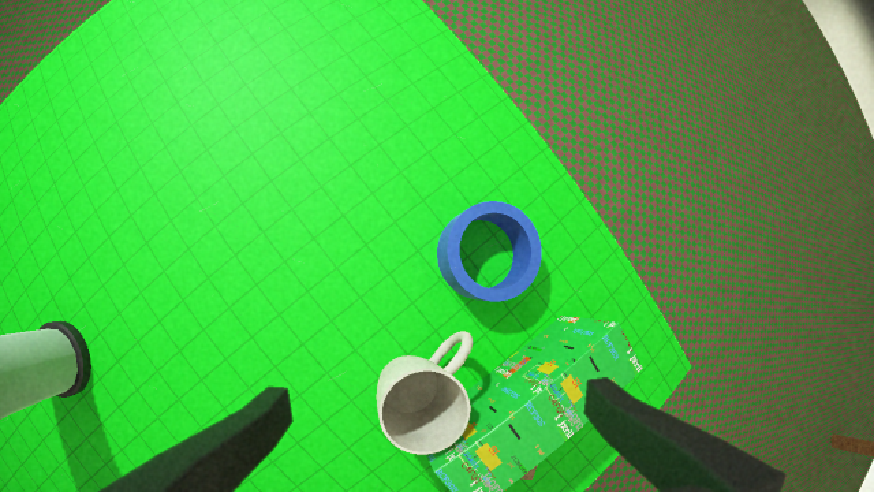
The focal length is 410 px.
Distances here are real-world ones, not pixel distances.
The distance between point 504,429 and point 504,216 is 20.9cm.
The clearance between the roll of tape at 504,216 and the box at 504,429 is 6.5cm.
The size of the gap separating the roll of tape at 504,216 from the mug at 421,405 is 3.5cm.
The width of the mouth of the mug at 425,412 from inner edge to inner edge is 7.2cm.
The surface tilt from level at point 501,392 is 90 degrees.
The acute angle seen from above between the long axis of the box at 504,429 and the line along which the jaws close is 33 degrees.
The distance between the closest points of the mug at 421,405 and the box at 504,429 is 0.7cm.
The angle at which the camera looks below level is 77 degrees.
